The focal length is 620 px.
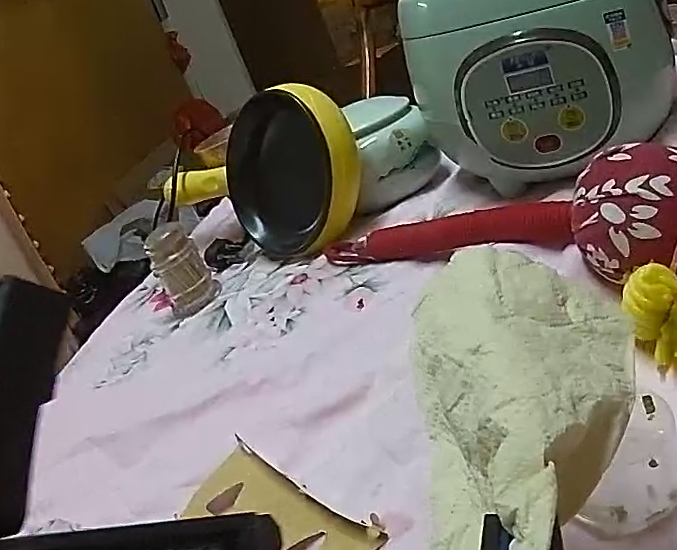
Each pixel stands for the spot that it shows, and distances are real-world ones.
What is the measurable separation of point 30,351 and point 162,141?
2442mm

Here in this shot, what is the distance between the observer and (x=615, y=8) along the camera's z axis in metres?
0.377

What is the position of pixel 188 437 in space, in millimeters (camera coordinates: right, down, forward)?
(-99, 98, 376)

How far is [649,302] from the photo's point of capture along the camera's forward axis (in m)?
0.249

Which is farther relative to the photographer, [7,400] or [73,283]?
[73,283]

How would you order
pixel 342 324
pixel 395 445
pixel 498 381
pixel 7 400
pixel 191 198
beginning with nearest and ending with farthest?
pixel 498 381
pixel 7 400
pixel 395 445
pixel 342 324
pixel 191 198

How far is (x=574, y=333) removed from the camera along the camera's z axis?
14.3 cm

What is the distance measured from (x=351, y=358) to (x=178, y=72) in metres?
2.509

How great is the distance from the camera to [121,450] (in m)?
0.399

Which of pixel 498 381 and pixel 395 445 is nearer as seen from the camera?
pixel 498 381

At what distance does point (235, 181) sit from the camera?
58.5 centimetres

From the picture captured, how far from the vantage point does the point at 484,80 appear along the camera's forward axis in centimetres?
41.2

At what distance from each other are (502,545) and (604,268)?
242mm

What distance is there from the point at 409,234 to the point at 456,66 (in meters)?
0.128

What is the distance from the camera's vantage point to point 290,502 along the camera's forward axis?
273 mm

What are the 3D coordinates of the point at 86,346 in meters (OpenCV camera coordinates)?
(-0.269, 0.062, 0.610)

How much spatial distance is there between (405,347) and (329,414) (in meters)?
0.059

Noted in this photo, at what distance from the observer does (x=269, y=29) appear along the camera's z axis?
2387mm

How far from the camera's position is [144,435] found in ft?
1.319

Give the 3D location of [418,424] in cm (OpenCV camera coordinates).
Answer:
(3.7, 7.0, 28.3)

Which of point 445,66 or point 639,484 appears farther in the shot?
point 445,66

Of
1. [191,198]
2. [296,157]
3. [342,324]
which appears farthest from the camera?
[191,198]

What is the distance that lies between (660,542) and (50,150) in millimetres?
2224
